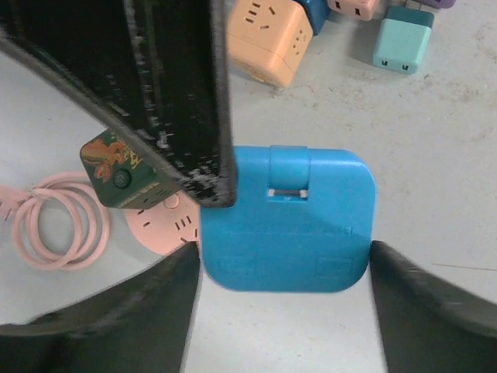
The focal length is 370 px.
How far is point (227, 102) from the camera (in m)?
0.115
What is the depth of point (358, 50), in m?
0.338
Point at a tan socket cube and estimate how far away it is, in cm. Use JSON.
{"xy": [268, 25], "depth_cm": 28.7}
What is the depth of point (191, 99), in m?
0.111
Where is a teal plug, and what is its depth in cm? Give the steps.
Location: (404, 31)
Edge pixels: (378, 33), (426, 45)
Size in pixels = sqrt((426 - 378)^2 + (45 - 33)^2) = 49 px
True size ≈ 4.1 cm
Distance from the camera = focal length * true size / size in pixels = 370 * 4.1 / 49 = 31.0 cm
